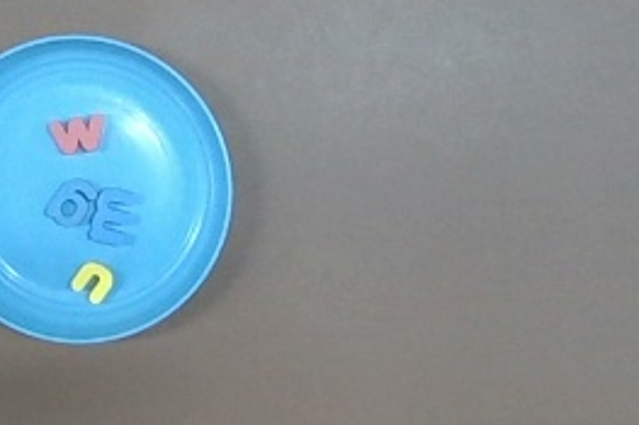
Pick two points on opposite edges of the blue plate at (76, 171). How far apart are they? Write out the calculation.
Real size ≈ 19.8 cm
Edges: (78, 37), (78, 343)
Apparent size = 343 - 37 = 306 px
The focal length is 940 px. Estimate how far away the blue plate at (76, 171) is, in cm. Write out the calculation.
Depth = focal length * real size / apparent size = 940 * 19.8 / 306 = 60.8 cm
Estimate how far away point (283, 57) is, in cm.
61.9
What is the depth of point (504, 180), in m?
0.626
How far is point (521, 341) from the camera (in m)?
0.636
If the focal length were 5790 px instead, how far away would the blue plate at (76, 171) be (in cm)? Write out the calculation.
Depth = focal length * real size / apparent size = 5790 * 19.8 / 306 = 374.6 cm
